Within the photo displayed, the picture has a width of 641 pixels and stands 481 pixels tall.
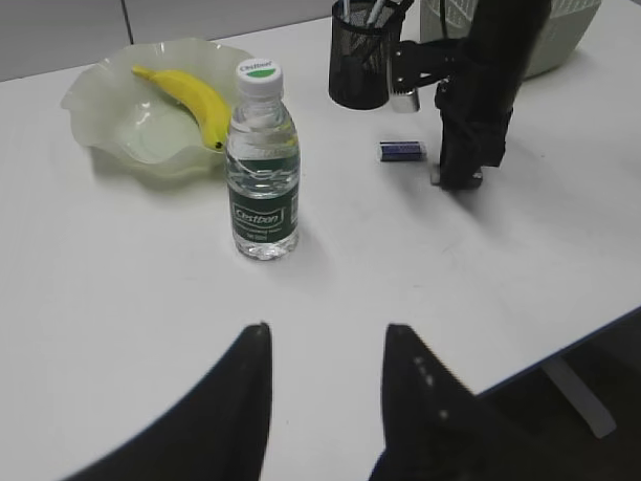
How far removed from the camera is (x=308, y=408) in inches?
14.45

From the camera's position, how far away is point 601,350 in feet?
3.935

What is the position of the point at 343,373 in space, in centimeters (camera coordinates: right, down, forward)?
(1.7, 9.8, 38.5)

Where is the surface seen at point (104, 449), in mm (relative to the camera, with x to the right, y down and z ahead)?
(-141, 135, 342)

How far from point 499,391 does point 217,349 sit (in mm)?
213

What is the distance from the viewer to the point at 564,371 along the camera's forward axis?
3.672ft

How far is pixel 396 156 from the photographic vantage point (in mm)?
541

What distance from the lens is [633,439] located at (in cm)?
107.2

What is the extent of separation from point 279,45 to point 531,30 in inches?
15.53

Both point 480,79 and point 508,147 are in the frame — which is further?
point 508,147

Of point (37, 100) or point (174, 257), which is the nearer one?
point (174, 257)

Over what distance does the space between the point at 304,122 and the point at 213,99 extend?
4.22 inches

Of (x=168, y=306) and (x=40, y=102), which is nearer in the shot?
(x=168, y=306)

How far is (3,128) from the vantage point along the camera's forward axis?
54.9cm

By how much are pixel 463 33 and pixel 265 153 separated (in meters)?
0.348

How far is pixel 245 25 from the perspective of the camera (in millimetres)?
705

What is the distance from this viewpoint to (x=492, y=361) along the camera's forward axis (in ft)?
1.309
